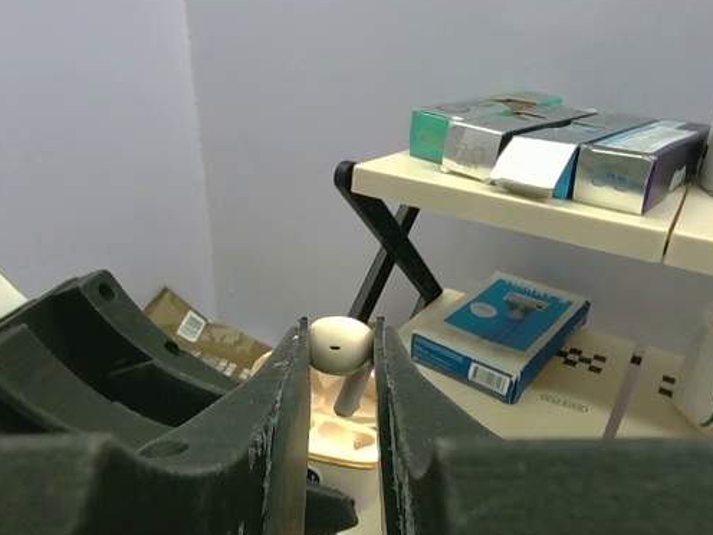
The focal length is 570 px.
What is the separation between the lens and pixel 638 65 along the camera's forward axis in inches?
22.29

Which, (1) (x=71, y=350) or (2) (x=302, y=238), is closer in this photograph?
(1) (x=71, y=350)

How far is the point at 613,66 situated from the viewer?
0.579m

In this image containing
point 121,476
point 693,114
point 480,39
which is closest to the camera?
point 121,476

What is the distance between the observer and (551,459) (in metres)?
0.033

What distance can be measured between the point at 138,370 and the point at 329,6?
25.05 inches

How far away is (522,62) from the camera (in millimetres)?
623

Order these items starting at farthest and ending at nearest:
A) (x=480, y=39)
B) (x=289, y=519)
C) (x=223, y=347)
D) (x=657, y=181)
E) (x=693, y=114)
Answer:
(x=223, y=347) → (x=480, y=39) → (x=693, y=114) → (x=657, y=181) → (x=289, y=519)

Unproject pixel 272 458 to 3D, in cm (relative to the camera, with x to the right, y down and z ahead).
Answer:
(-1.2, 2.8, 8.2)

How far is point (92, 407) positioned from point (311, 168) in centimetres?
67.8

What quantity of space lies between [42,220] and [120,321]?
0.604m

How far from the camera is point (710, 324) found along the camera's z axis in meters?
0.468

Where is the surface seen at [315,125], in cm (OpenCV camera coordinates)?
(-5.7, -19.8, 79.2)

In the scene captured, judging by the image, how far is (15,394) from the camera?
0.154m

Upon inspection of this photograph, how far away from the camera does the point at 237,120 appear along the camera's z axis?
860 millimetres

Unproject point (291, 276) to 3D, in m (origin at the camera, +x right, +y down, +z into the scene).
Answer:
(-0.105, 0.015, 0.912)

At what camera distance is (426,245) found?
75.8cm

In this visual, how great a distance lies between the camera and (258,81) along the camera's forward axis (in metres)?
0.816

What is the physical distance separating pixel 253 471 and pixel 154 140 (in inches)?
33.25

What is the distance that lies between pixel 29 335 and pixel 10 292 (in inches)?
1.61

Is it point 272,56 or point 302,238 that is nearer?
point 272,56

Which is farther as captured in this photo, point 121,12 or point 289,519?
point 121,12

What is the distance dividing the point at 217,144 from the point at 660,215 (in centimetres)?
69.6
